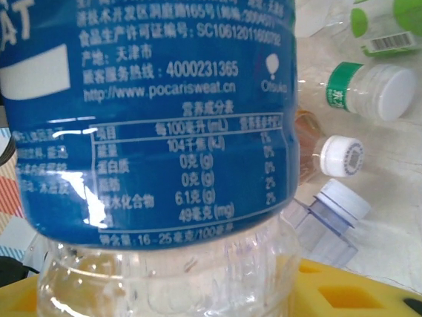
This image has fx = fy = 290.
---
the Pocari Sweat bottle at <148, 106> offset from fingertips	Left 0.01 m, up 0.06 m, back 0.02 m.
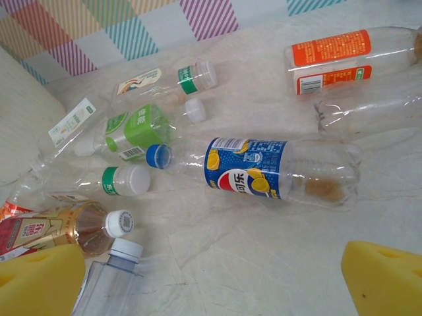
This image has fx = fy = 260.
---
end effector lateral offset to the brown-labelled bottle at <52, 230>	Left 0.18 m.
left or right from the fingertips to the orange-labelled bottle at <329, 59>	Right.
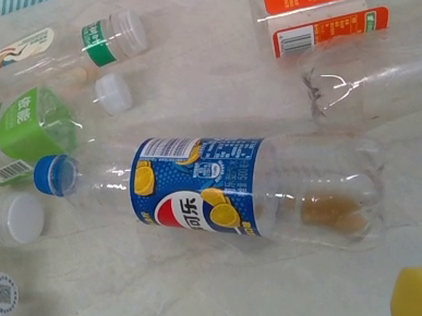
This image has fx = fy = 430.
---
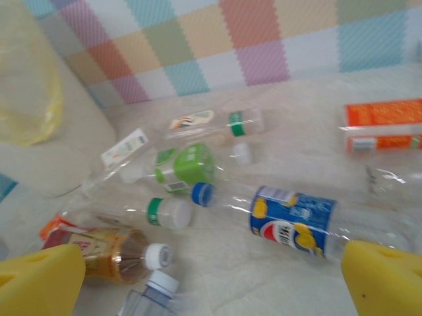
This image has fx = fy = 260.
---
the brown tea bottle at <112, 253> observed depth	0.30 m.
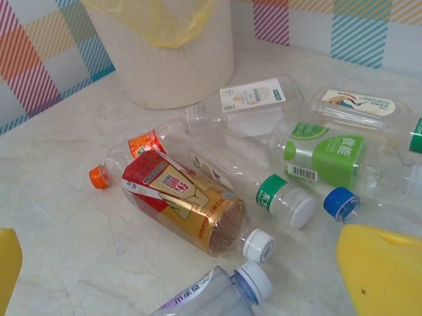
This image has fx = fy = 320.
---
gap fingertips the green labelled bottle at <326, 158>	0.29 m.
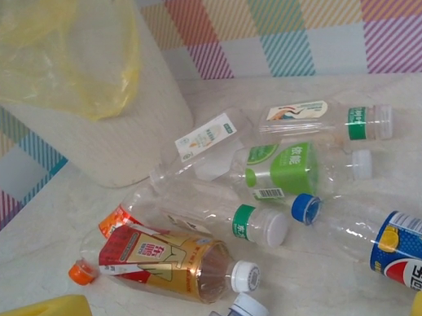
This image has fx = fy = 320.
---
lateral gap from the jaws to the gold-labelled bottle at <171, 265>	Left 0.07 m.
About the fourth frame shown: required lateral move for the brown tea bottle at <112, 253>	Left.
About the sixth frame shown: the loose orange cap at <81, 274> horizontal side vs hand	Left.
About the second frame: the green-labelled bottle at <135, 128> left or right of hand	Left.
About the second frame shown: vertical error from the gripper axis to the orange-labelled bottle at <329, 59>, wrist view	Up 0.05 m.
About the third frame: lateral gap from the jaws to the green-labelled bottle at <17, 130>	Left 0.12 m.
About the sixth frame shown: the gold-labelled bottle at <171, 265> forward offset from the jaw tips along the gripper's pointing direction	0.18 m.
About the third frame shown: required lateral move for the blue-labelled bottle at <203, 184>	Right.
